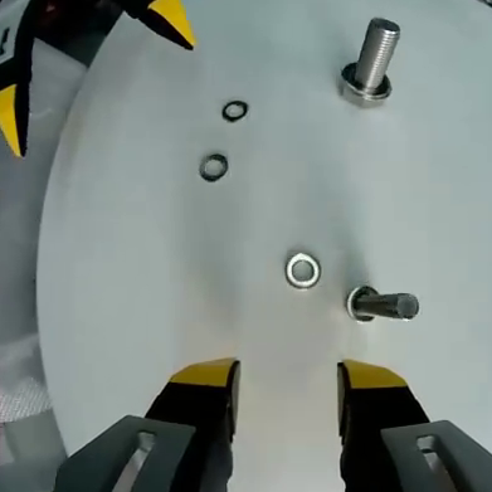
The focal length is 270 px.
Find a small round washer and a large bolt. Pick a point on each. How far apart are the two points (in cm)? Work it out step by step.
Small round washer: pixel (301, 257), depth ≈ 14.4 cm
Large bolt: pixel (365, 87), depth ≈ 14.8 cm
Gap in the image plane ≈ 12.1 cm
Depth gap = 14.8 - 14.4 = 0.4 cm
Straight-line distance = √(gap in the image plane² + depth gap²) = √(12.1² + 0.4²) = 12.1 cm
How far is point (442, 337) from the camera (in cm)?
13.2
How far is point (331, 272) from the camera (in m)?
0.142
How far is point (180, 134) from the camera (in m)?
0.164
